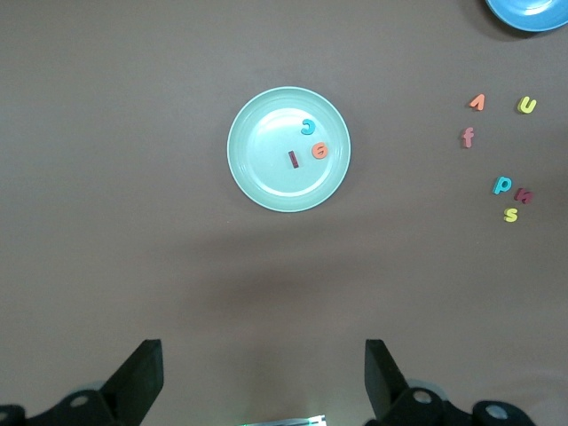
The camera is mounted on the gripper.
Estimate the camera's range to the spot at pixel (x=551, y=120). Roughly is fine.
58cm.
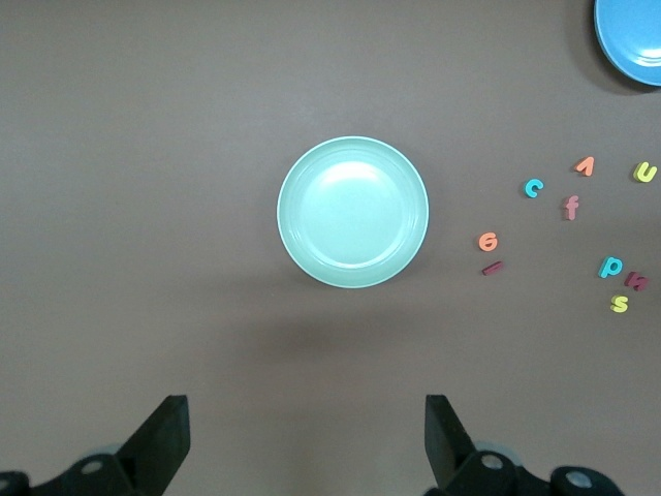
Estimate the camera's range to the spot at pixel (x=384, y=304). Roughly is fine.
57cm.
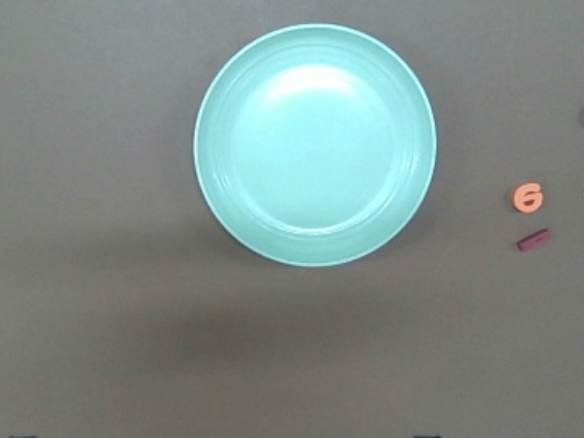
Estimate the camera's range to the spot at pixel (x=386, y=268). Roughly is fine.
56cm.
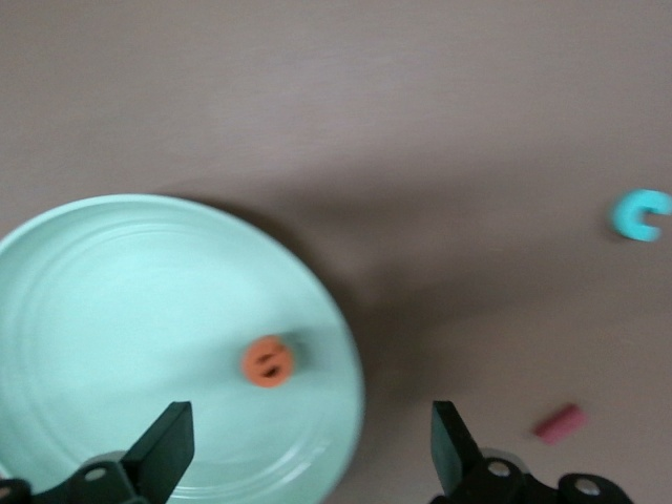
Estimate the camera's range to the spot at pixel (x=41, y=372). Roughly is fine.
21cm.
